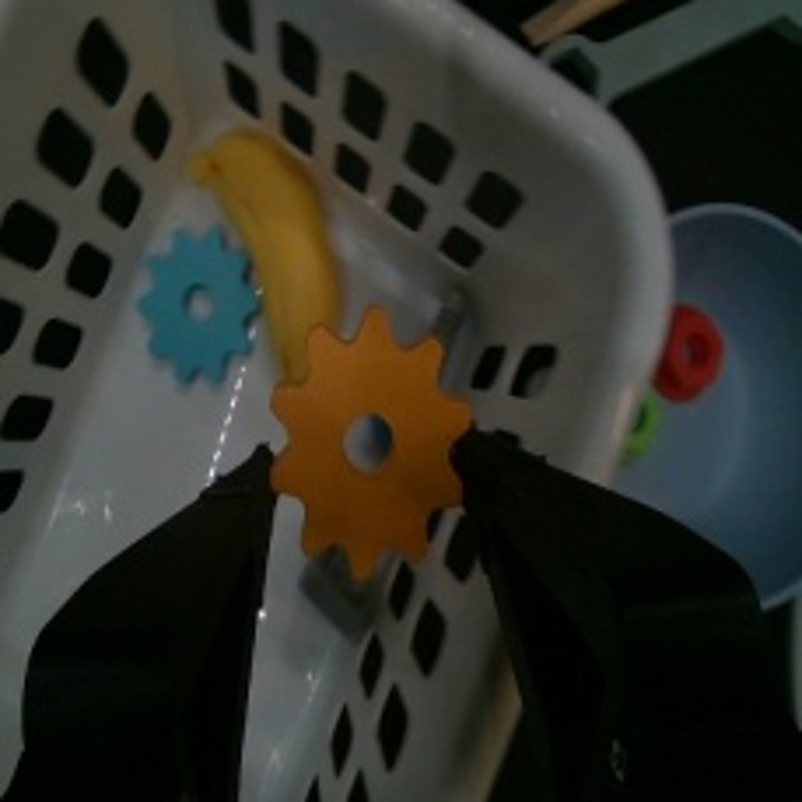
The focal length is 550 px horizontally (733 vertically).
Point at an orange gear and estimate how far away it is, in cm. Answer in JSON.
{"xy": [379, 509], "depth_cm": 13.4}
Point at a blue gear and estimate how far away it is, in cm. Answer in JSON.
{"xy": [208, 267], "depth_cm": 24.0}
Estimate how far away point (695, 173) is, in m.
0.251
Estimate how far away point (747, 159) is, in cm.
25.2
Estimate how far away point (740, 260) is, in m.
0.236
